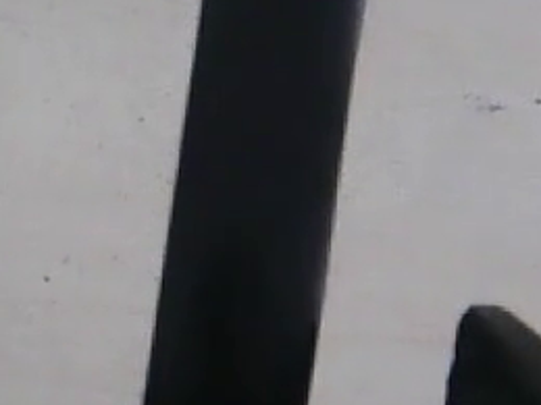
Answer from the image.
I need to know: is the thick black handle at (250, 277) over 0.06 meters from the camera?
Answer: yes
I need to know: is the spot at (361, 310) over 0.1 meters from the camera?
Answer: yes
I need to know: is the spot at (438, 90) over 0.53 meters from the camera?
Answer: no
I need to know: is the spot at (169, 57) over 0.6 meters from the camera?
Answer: no
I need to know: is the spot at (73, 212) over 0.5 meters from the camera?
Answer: no
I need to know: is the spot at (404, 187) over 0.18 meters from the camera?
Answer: yes
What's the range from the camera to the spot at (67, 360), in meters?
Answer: The z-distance from the camera to the spot at (67, 360) is 0.299 meters.
